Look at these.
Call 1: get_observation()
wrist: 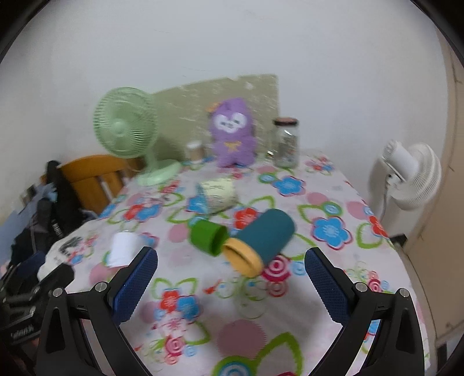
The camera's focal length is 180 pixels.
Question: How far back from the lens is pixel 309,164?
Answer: 20.5 in.

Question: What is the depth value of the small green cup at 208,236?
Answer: 10.4 in.

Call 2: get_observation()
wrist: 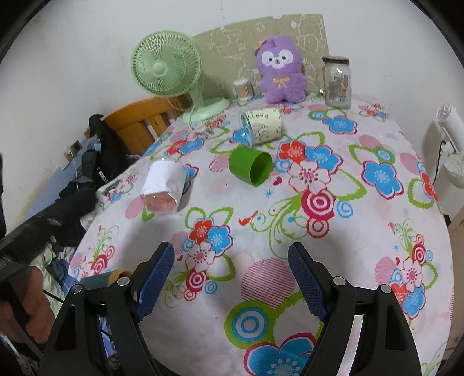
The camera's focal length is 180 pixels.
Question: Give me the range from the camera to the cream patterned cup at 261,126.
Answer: 11.8 in.

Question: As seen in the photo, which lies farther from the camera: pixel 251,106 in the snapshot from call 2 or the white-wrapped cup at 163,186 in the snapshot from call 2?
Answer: Pixel 251,106 in the snapshot from call 2.

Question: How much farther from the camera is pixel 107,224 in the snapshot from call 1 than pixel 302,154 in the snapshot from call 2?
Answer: 4.1 in.

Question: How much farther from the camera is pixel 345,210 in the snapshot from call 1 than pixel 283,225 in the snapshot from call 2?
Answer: 4.3 in.

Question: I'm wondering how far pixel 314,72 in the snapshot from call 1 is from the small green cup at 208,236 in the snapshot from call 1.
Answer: 24.0 in.

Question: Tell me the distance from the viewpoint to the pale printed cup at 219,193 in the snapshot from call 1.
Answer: 13.7 in.

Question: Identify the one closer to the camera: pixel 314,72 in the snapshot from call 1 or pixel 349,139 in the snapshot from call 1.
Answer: Pixel 314,72 in the snapshot from call 1.

